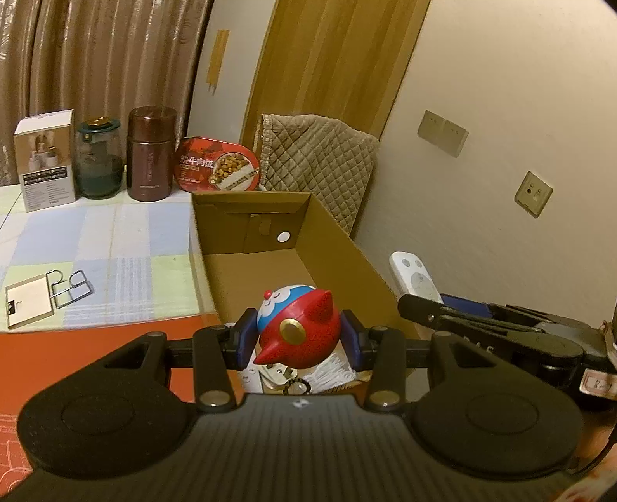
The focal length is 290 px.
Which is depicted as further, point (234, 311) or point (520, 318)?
point (234, 311)

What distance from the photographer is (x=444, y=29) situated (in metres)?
0.64

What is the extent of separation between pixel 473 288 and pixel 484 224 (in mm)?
188

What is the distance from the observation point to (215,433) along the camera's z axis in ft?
0.16

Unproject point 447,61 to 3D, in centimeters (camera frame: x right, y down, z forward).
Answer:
(43.3, -57.6, 67.8)

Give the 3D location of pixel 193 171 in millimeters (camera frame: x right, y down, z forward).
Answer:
(-264, -183, 612)

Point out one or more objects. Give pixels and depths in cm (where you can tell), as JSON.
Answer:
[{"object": "remote", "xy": [415, 276], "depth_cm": 22.9}, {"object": "open cardboard box", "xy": [335, 239], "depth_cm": 45.4}, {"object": "red food tub", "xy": [217, 165], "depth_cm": 61.5}, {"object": "brown canister", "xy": [151, 154], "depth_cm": 50.7}, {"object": "glass jar", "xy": [99, 159]}, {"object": "white carton", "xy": [46, 159]}]

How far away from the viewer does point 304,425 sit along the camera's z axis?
53 millimetres

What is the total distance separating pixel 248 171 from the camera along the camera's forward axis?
630 millimetres

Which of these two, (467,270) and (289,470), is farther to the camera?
(467,270)

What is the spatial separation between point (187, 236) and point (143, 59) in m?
1.09

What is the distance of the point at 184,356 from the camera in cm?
9.3

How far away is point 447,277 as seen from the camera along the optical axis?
0.82 meters

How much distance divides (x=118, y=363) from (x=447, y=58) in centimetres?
99.5

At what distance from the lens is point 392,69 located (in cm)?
78.2

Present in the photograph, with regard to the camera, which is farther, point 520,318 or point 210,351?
point 520,318

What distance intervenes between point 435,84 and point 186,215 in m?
0.81

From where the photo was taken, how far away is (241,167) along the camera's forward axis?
0.62 metres
